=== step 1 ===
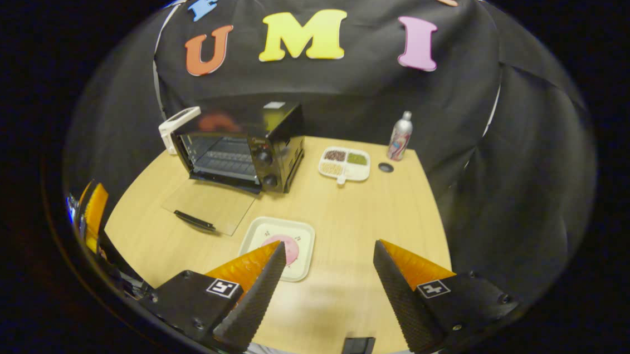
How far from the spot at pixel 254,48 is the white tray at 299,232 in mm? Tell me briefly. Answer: Roughly 777 mm.
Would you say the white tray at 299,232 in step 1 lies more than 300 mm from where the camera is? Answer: yes
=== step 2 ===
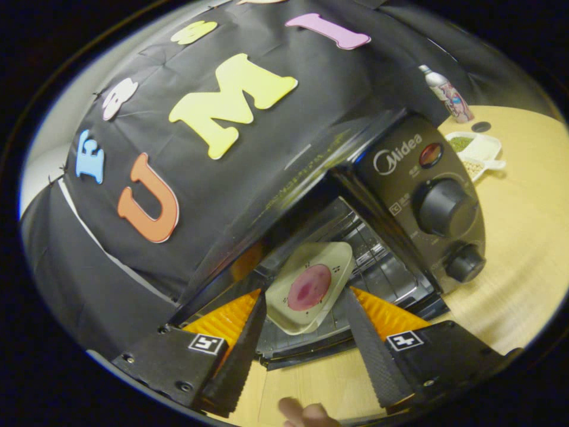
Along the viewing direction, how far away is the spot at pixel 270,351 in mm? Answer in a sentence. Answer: I'd estimate 209 mm.
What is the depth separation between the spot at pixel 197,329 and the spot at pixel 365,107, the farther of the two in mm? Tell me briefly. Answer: 337 mm more distance.
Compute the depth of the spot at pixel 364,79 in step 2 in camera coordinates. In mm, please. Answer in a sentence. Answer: I'd say 370 mm.
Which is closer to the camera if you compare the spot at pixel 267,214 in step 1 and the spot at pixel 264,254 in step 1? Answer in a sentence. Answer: That's the spot at pixel 264,254 in step 1.
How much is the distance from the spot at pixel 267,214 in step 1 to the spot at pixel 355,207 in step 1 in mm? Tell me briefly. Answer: Roughly 224 mm.
